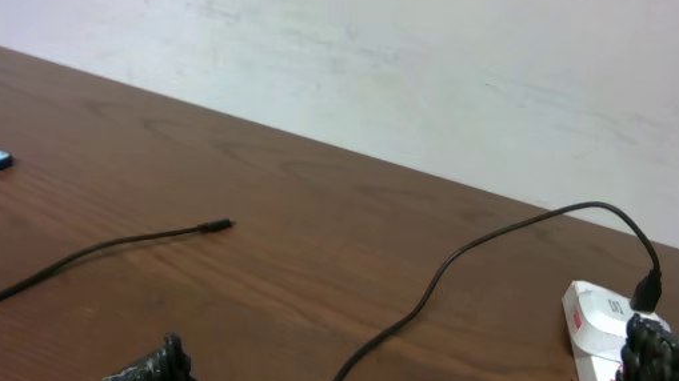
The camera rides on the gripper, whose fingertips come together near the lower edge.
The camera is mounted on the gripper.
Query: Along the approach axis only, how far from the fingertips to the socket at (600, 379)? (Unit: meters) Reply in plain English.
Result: In the pointing direction, the distance still to close between the jaws and the socket at (600, 379) is 0.163m.
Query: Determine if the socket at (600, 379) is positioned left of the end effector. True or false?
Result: False.
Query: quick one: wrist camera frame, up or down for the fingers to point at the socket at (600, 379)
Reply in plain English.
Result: To face the socket at (600, 379) head-on, the arm should shift in its camera frame down.
